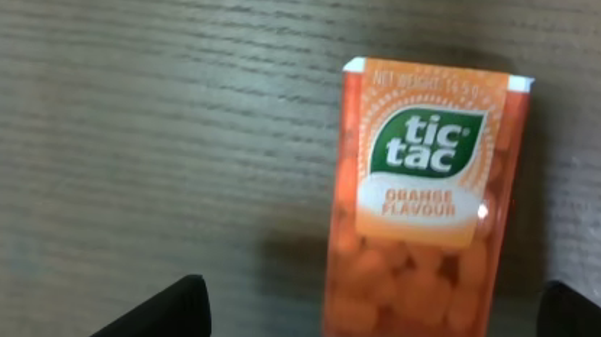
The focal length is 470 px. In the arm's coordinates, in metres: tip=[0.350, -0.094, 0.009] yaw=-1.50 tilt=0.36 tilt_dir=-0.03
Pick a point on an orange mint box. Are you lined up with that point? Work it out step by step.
Orange mint box: at (429, 216)
Where the gripper would land: (365, 303)
Offset right in the picture ≈ 0.013 m
Offset up in the picture ≈ 0.020 m
Picture right, in the arm's axes = (cos(yaw), sin(yaw)) = (cos(-1.50), sin(-1.50)) = (0.071, -0.997)
Picture up, in the arm's axes = (-sin(yaw), cos(yaw)) = (0.997, 0.071)
Move = offset right × picture right + offset up × picture up = 0.013 × (0.071, -0.997) + 0.020 × (0.997, 0.071) = (0.021, -0.012) m
Goal = tip + move = (0.350, -0.094) + (0.021, -0.012) = (0.371, -0.106) m
Distance to move = √(0.021² + (-0.012)²) = 0.024 m
Lined up (within 0.02 m)? 0.024 ≥ 0.02, so no
